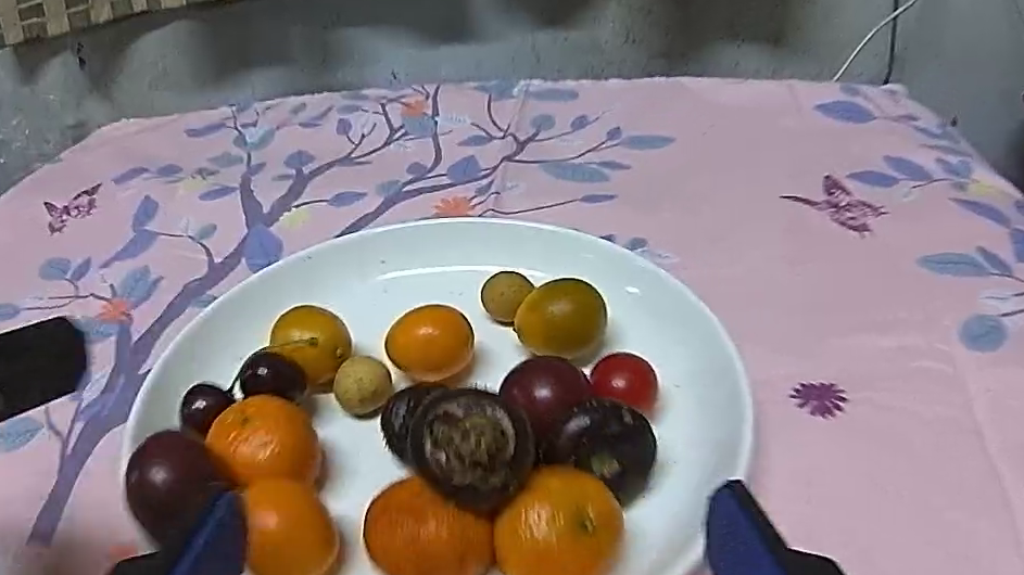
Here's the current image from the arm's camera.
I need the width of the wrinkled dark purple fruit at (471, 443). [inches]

1.5 in

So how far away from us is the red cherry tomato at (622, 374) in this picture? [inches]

10.1 in

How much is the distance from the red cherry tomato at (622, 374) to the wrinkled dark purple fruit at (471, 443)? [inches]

3.4 in

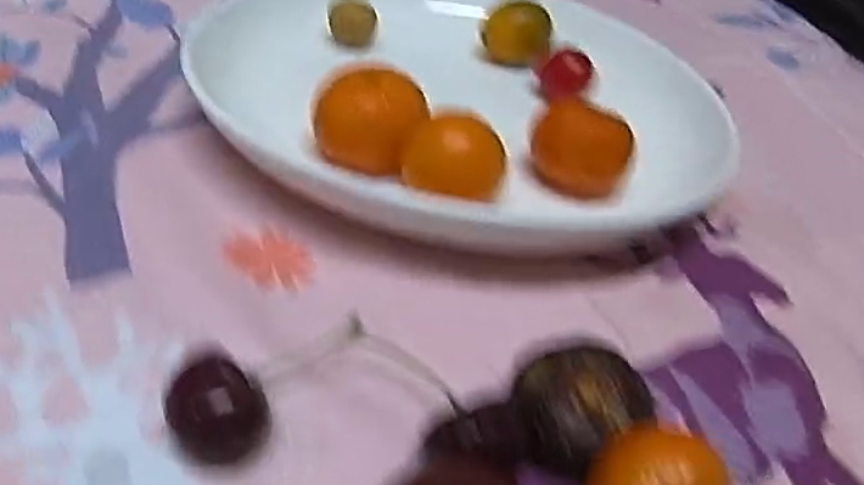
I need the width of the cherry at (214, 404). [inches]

1.1 in

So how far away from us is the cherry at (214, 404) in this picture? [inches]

7.2 in

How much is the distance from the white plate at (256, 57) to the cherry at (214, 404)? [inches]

8.3 in

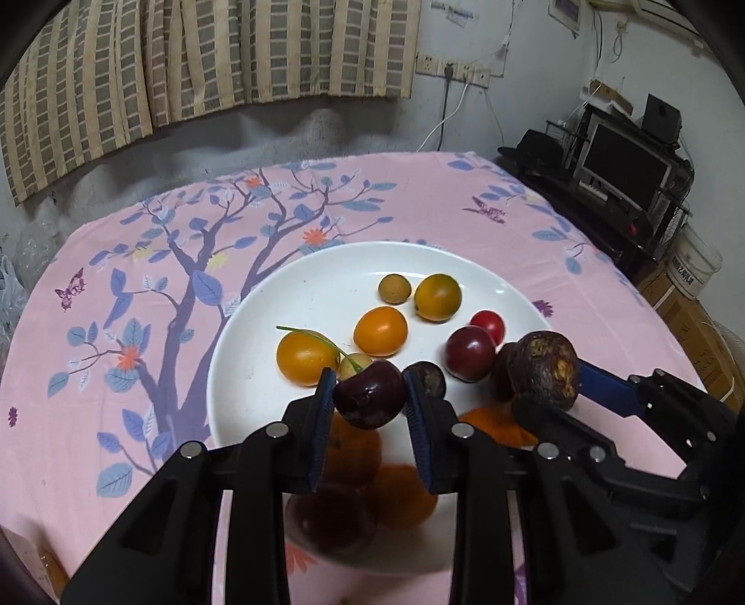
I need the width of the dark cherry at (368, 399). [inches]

1.1 in

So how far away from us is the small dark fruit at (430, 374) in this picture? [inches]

6.7 in

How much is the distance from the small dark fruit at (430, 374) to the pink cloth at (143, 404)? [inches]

8.3 in

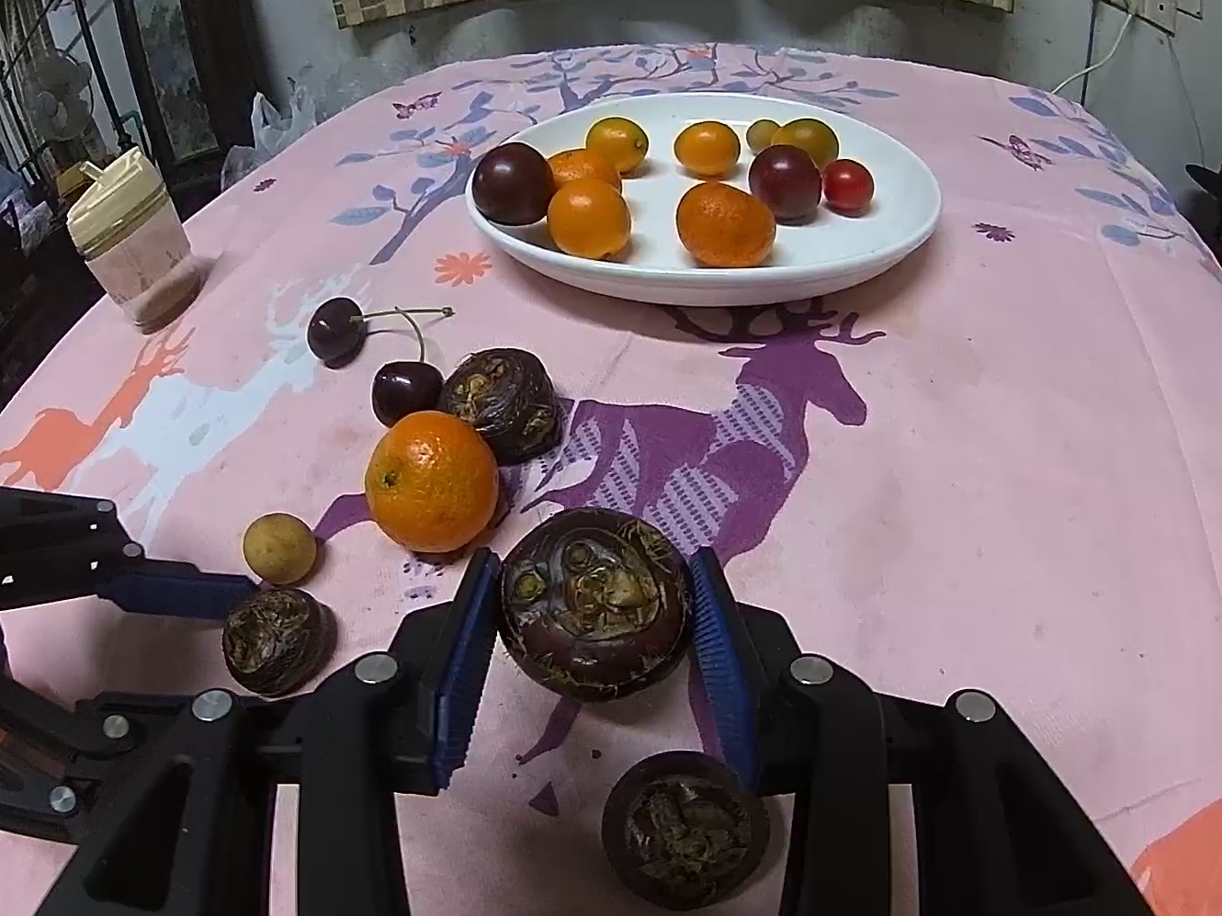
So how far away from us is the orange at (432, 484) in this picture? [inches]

5.9 in

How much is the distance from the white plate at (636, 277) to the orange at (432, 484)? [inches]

4.0 in

